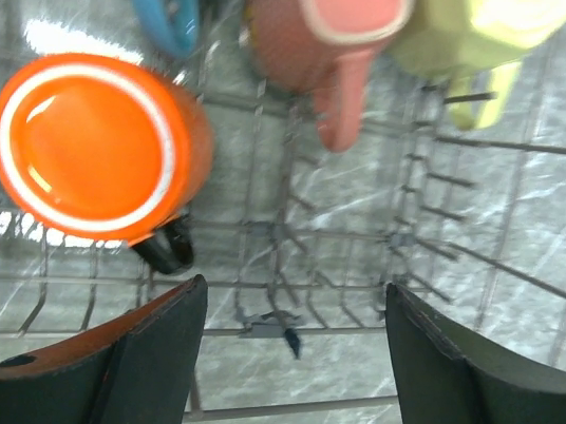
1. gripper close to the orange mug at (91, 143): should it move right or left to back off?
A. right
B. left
A
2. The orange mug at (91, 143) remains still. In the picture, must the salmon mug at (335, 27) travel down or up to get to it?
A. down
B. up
A
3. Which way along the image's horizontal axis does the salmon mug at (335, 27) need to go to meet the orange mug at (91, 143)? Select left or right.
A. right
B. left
B
